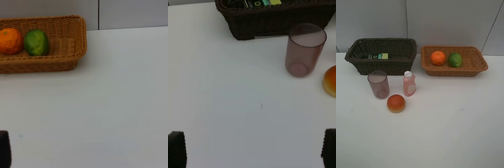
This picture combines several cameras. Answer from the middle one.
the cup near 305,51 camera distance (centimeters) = 32
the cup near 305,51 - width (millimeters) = 67
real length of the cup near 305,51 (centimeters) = 11
